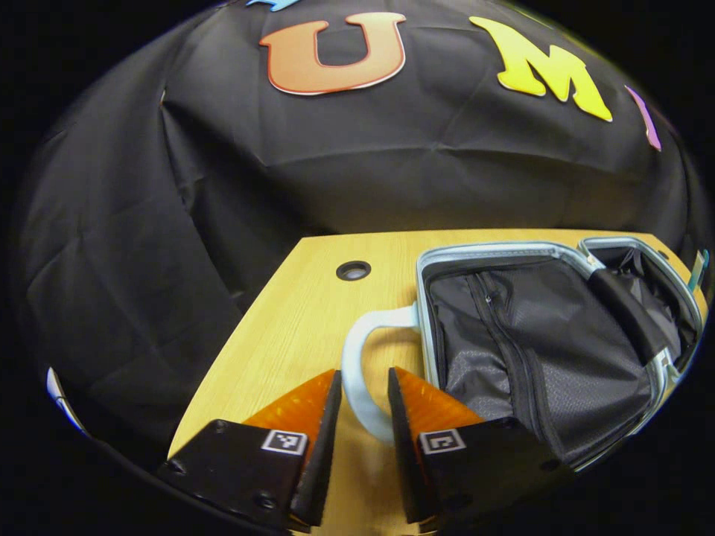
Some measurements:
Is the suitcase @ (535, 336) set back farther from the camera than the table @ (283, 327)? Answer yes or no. No
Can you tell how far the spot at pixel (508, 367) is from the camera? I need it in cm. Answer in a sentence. Its depth is about 14.0 cm.
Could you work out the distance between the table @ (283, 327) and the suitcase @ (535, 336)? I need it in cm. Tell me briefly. About 25.6 cm.
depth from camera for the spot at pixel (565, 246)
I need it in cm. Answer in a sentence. It's about 21.5 cm away.
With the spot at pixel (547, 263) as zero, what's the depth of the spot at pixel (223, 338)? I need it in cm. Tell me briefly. Approximately 32.2 cm.
